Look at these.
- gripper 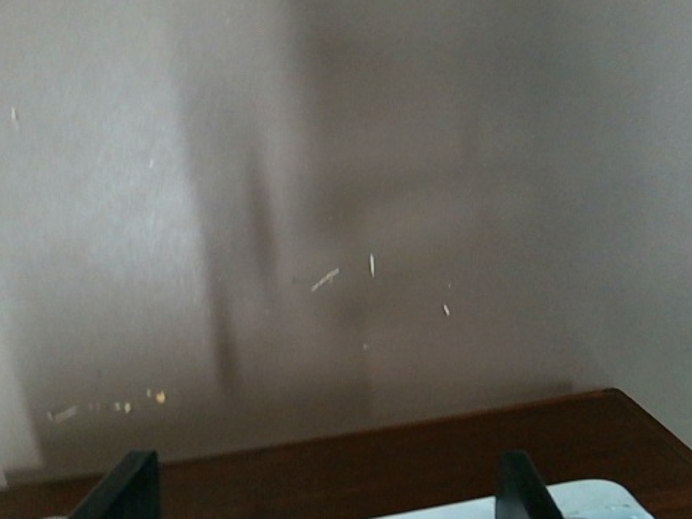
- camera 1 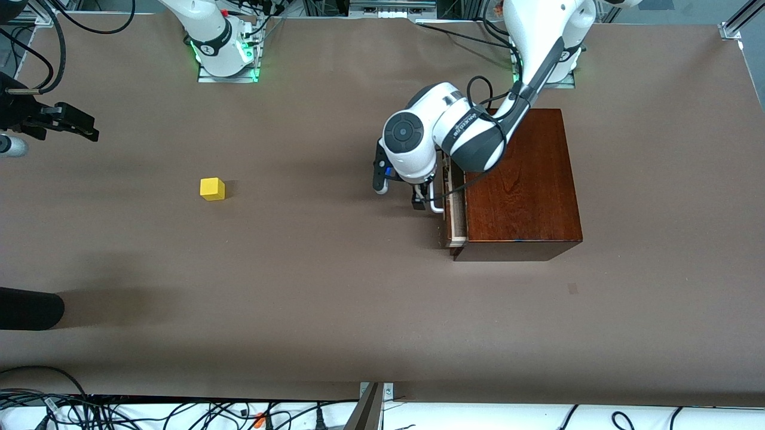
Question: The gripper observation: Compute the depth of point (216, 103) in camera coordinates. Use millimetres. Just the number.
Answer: 250

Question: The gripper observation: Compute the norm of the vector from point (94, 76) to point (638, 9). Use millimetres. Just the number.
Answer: 250

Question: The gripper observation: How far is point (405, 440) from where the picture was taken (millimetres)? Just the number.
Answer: 292

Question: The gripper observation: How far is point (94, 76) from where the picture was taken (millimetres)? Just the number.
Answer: 240

